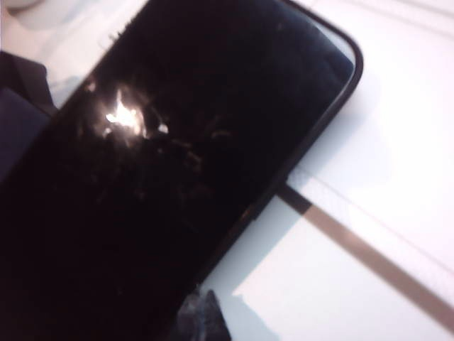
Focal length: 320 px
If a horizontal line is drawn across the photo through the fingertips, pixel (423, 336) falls below it.
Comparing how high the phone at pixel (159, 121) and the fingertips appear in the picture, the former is higher.
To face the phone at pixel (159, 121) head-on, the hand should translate 0.019 meters to the left and 0.034 meters up.
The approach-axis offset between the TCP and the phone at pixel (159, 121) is 0.050 meters.
